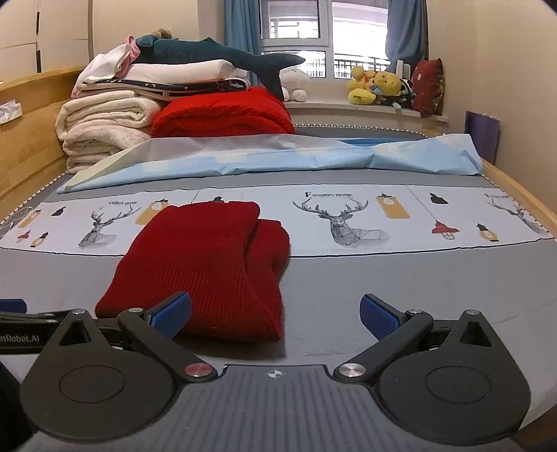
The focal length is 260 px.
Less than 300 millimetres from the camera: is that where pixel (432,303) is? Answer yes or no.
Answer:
no
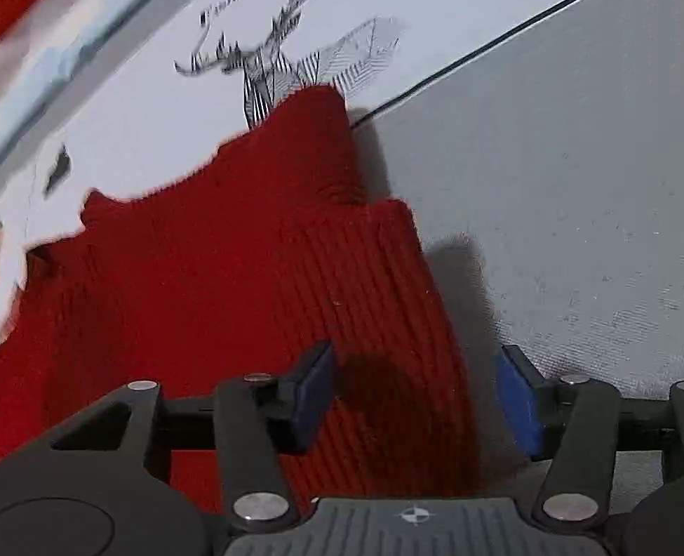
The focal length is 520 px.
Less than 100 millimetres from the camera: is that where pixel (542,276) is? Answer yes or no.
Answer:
no
